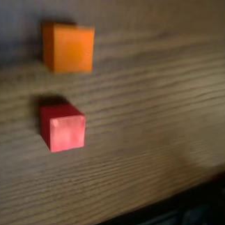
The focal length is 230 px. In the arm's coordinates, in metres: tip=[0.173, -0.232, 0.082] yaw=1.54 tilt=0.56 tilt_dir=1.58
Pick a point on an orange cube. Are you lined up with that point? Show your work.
Orange cube: pixel (67, 46)
Spot straight below the gripper: (45, 138)
Gap right in the image ≈ 0.018 m
Gap up in the image ≈ 0.059 m
Image right, in the arm's axes = (cos(yaw), sin(yaw)) = (cos(1.54), sin(1.54)) = (0.031, 1.000)
Image up, in the arm's axes = (-sin(yaw), cos(yaw)) = (-1.000, 0.031)
Move = gap right × image right + gap up × image up = 0.018 × (0.031, 1.000) + 0.059 × (-1.000, 0.031) = (-0.058, 0.020) m
Goal = tip + move = (0.173, -0.232) + (-0.058, 0.020) = (0.115, -0.212) m
Distance to move = √((-0.058)² + 0.020²) = 0.061 m
Lined up (within 0.02 m)? 0.061 ≥ 0.02, so no
